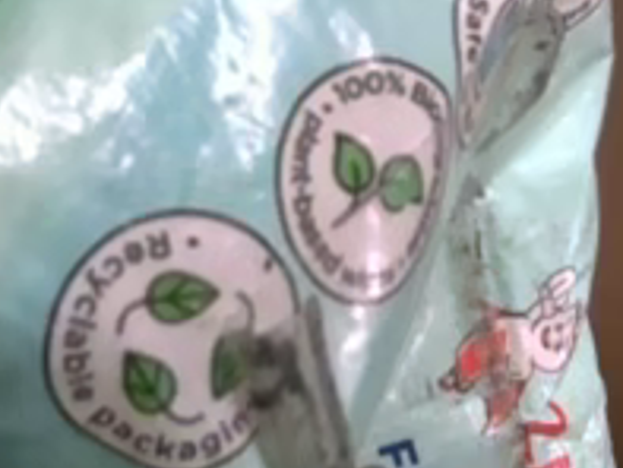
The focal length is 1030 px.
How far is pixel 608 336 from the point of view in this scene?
73.8 centimetres

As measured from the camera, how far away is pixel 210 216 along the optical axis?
2.55 inches

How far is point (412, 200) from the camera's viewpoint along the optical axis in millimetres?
73

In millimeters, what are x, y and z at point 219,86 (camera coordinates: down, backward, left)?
(-10, -67, 6)

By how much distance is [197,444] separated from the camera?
65 millimetres

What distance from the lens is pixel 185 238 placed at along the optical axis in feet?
0.21

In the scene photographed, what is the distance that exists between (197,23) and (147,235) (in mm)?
15

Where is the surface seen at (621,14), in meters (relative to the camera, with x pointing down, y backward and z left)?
(-0.111, -0.521, -0.155)

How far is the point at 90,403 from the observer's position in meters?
0.06

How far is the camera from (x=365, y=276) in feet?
0.23

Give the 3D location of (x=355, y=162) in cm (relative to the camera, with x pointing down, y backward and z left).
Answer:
(-0.5, -7.1, -0.3)

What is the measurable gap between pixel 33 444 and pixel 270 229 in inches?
0.79

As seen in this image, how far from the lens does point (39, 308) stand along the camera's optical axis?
0.201 feet

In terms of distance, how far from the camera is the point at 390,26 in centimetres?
7.3
